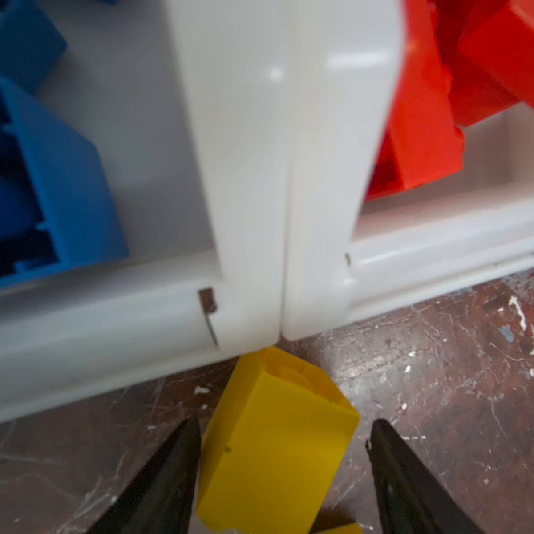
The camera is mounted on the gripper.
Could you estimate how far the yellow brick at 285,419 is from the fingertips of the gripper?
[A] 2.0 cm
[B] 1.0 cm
A
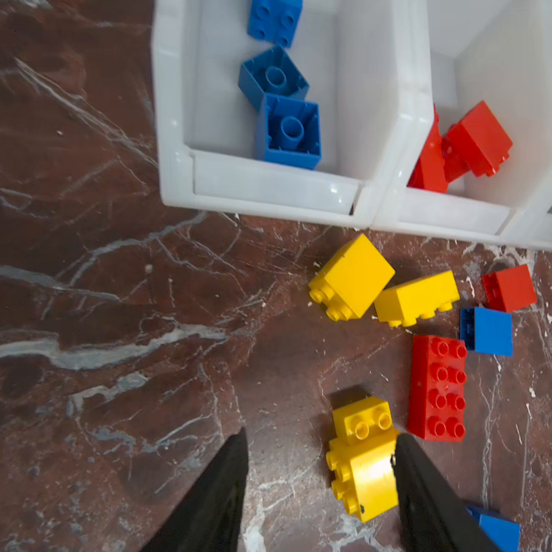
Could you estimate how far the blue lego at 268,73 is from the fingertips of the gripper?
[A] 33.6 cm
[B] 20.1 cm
B
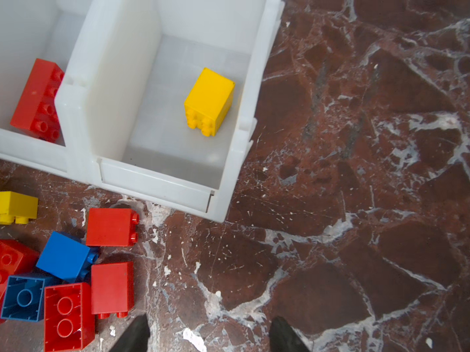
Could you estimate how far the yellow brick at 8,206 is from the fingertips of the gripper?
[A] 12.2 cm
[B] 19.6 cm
B
